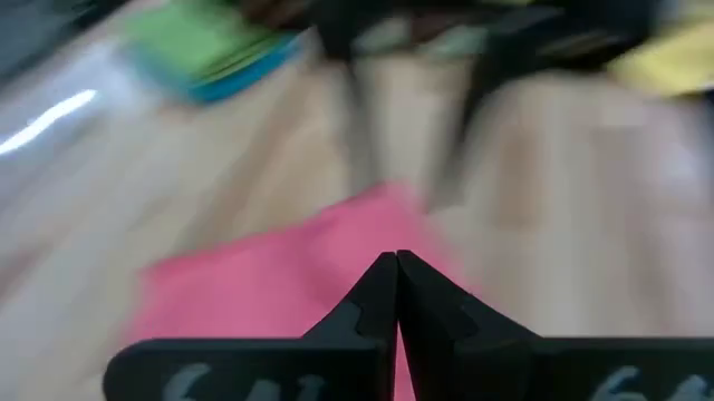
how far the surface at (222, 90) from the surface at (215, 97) Around 0.4 in.
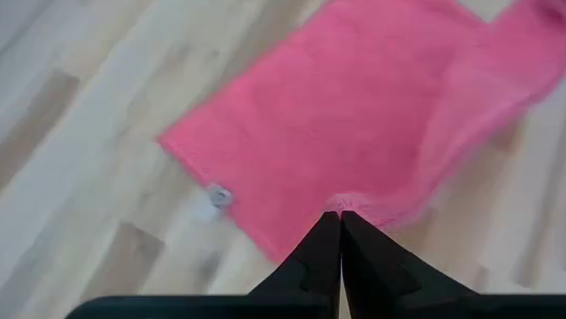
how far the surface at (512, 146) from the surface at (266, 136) Around 8.5 in.
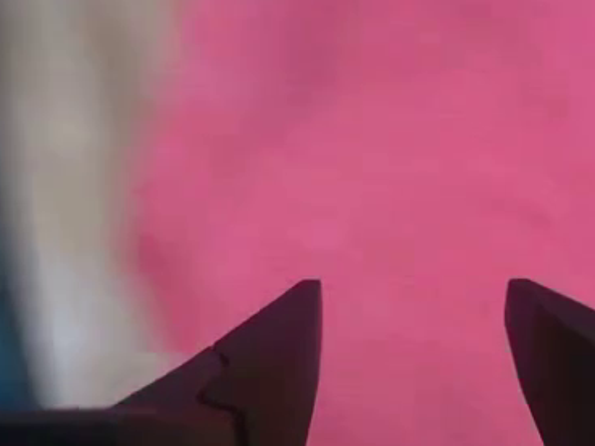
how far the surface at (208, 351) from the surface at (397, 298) Around 5.1 in.
